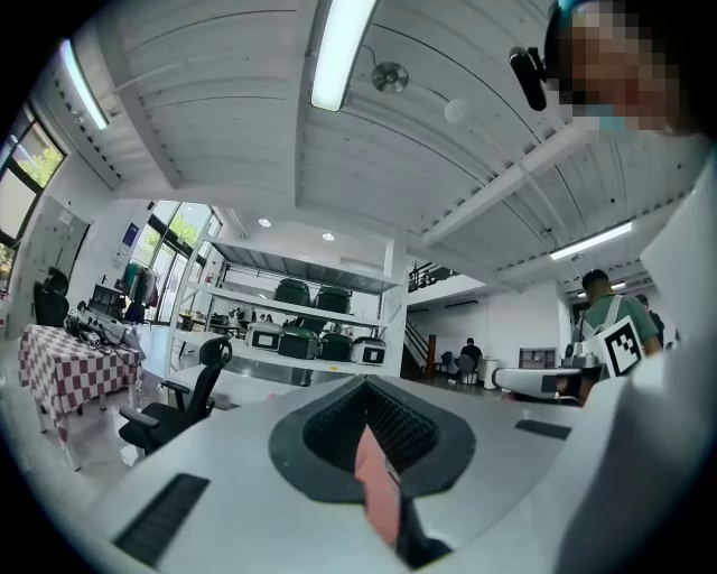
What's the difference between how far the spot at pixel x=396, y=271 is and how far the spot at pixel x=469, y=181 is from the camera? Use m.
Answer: 0.75 m
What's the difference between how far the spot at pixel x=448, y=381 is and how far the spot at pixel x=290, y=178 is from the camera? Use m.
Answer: 2.17 m
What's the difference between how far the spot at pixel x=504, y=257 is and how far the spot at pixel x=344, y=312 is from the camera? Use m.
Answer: 0.93 m
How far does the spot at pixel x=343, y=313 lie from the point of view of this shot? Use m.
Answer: 1.45 m
